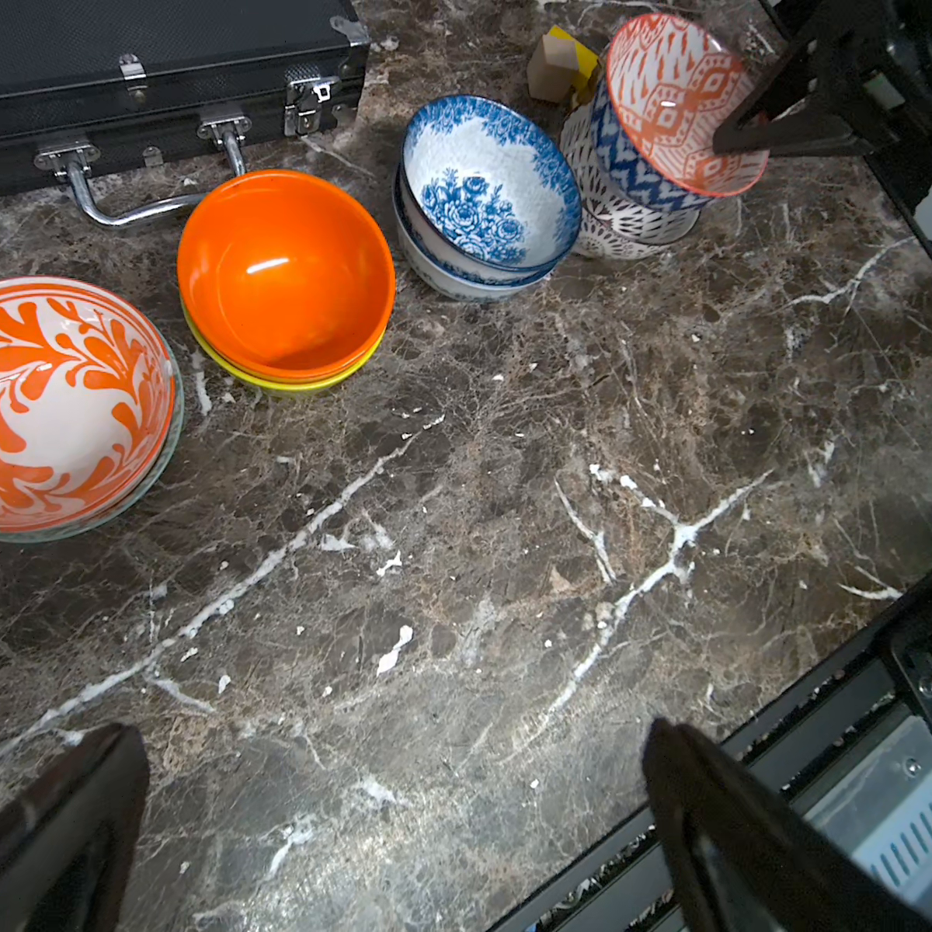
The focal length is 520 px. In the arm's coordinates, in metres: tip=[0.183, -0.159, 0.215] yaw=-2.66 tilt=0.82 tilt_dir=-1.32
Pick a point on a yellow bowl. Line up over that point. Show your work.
Yellow bowl: pixel (270, 386)
Going straight down, the gripper lands at: (305, 677)
Gap right in the picture ≈ -0.030 m
Gap up in the picture ≈ 0.133 m
Picture right, in the arm's axes = (cos(yaw), sin(yaw)) = (cos(-2.66), sin(-2.66)) = (-0.886, -0.463)
Picture up, in the arm's axes = (-sin(yaw), cos(yaw)) = (0.463, -0.886)
Move = gap right · picture right + gap up · picture up = -0.030 · (-0.886, -0.463) + 0.133 · (0.463, -0.886) = (0.088, -0.104) m
Target = tip + move = (0.183, -0.159) + (0.088, -0.104) = (0.271, -0.263) m
Length of the move = √(0.088² + (-0.104)²) = 0.136 m
Lined up already (within 0.02 m)? 0.136 ≥ 0.02, so no
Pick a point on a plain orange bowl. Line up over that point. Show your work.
Plain orange bowl: pixel (286, 260)
Going straight down, the gripper lands at: (305, 677)
Gap right in the picture ≈ -0.027 m
Gap up in the picture ≈ 0.212 m
Picture right, in the arm's axes = (cos(yaw), sin(yaw)) = (cos(-2.66), sin(-2.66)) = (-0.886, -0.463)
Picture up, in the arm's axes = (-sin(yaw), cos(yaw)) = (0.463, -0.886)
Move = gap right · picture right + gap up · picture up = -0.027 · (-0.886, -0.463) + 0.212 · (0.463, -0.886) = (0.122, -0.175) m
Target = tip + move = (0.183, -0.159) + (0.122, -0.175) = (0.305, -0.334) m
Length of the move = √(0.122² + (-0.175)²) = 0.213 m
Lined up already (within 0.02 m)? 0.213 ≥ 0.02, so no
